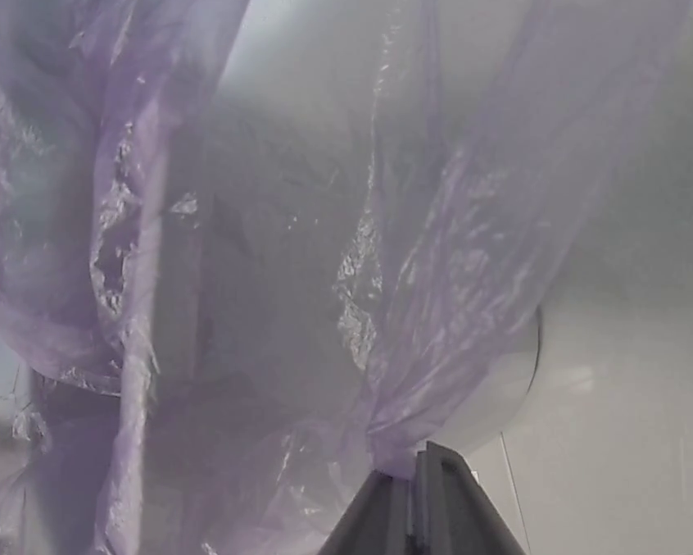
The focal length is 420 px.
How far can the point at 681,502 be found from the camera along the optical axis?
171mm

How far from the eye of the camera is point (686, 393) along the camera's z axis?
182 millimetres

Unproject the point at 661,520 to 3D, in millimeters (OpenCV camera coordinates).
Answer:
(165, 138, 176)

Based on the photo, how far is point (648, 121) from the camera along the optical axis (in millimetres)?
213

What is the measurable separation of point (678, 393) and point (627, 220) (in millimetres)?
108

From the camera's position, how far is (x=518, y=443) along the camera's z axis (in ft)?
0.825

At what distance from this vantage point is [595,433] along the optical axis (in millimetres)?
219

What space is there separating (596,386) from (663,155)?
148mm

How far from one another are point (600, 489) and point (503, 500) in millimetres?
65

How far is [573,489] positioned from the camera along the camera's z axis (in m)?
0.218

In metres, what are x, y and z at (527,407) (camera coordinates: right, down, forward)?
(0.114, 0.086, 0.254)

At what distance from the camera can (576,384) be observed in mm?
235

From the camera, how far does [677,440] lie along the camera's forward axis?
181 millimetres

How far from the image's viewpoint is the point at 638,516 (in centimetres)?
18.5

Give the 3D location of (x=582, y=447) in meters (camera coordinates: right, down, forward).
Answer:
(0.137, 0.105, 0.222)
